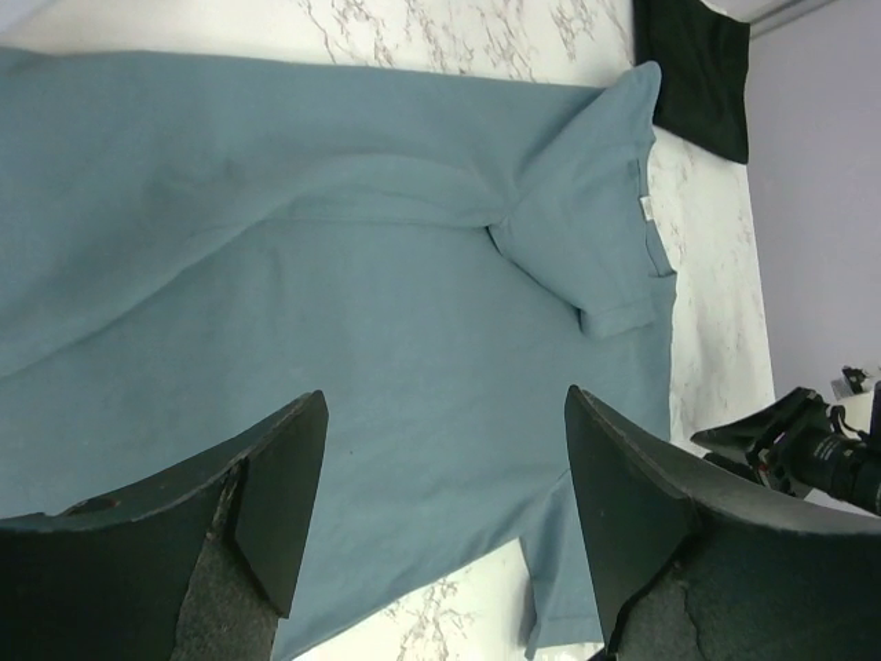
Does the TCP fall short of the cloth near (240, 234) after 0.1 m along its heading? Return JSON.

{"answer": true}

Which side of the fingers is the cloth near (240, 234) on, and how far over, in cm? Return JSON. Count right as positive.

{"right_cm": -12.4}

